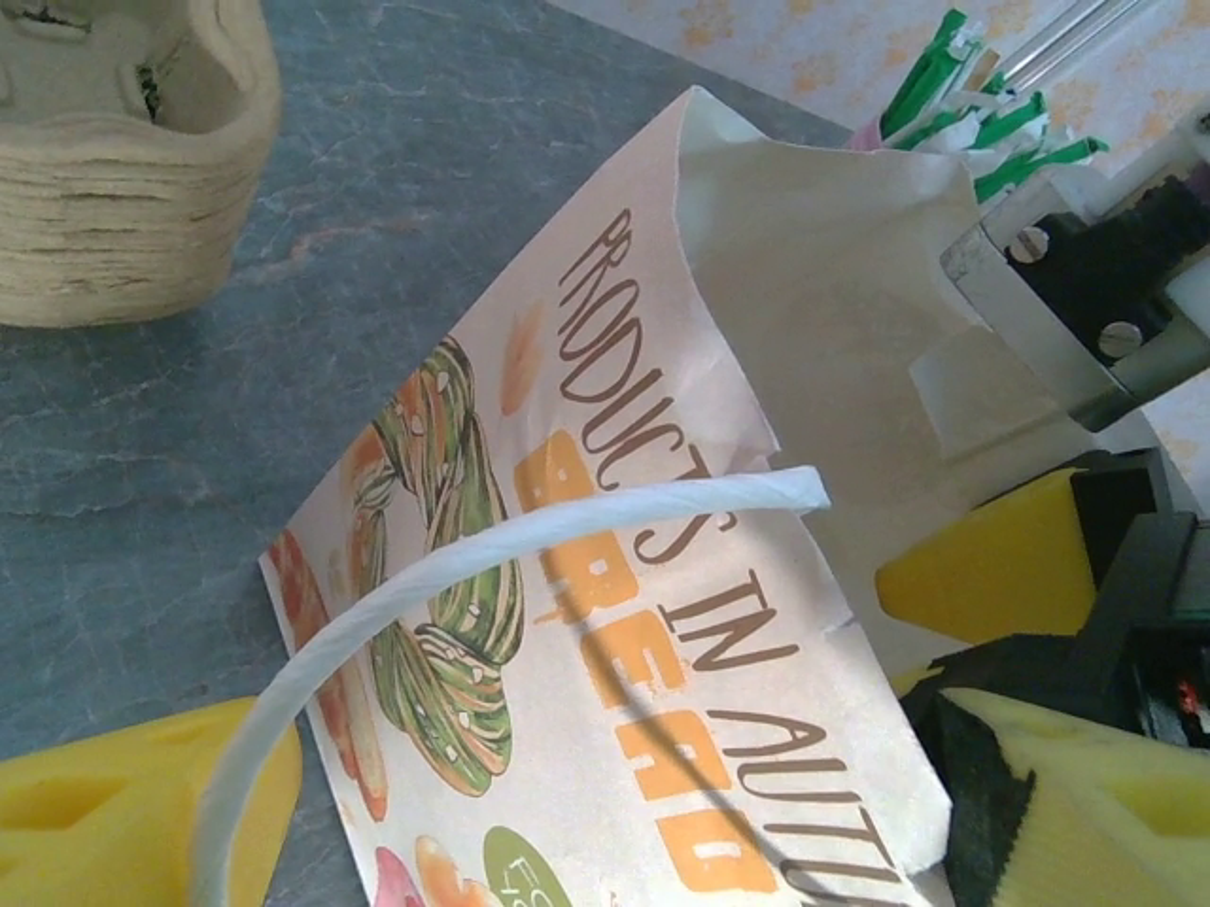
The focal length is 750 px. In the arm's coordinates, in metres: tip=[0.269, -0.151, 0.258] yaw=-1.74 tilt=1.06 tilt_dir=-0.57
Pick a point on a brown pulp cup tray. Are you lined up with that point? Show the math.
Brown pulp cup tray: pixel (123, 203)
Going straight down, the gripper lands at: (236, 804)
Offset right in the picture ≈ -0.086 m
Offset up in the picture ≈ 0.157 m
Picture right, in the arm's axes = (cos(yaw), sin(yaw)) = (cos(-1.74), sin(-1.74)) = (-0.168, -0.986)
Picture up, in the arm's axes = (-sin(yaw), cos(yaw)) = (0.986, -0.168)
Move = offset right × picture right + offset up × picture up = -0.086 × (-0.168, -0.986) + 0.157 × (0.986, -0.168) = (0.169, 0.058) m
Target = tip + move = (0.269, -0.151) + (0.169, 0.058) = (0.438, -0.093) m
Length of the move = √(0.169² + 0.058²) = 0.179 m
Lined up (within 0.02 m)? 0.179 ≥ 0.02, so no
